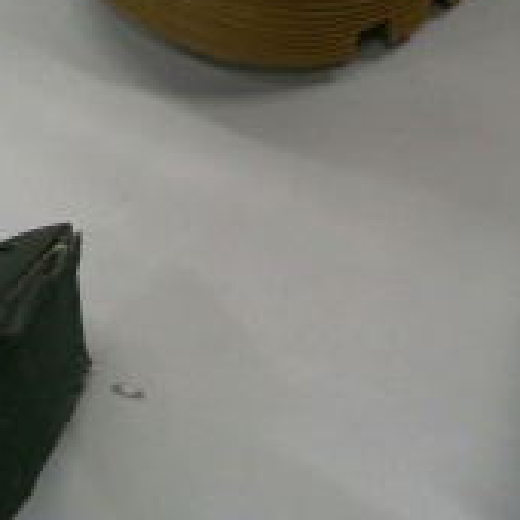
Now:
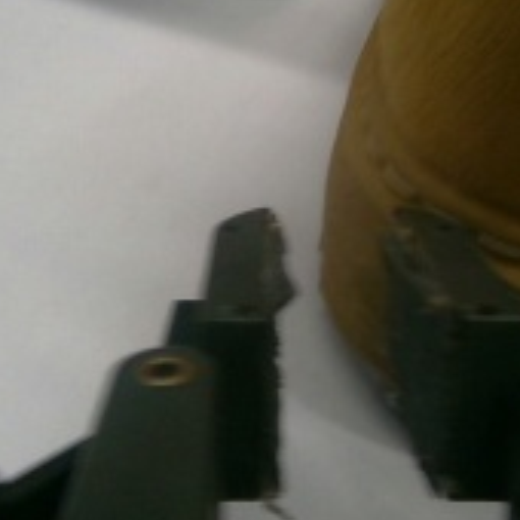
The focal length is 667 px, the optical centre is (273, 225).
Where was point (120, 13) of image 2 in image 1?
out of view
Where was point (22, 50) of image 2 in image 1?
out of view
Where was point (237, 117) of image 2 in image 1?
out of view
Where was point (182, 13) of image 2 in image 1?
out of view
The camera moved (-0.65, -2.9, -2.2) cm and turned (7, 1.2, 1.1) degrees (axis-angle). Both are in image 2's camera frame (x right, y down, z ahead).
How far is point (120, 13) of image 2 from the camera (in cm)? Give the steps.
Match in image 1: out of view, so can't triangulate
Depth by eye ≈ 24.2 cm
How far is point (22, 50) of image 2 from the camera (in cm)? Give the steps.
Match in image 1: out of view, so can't triangulate
Depth by eye ≈ 22.8 cm
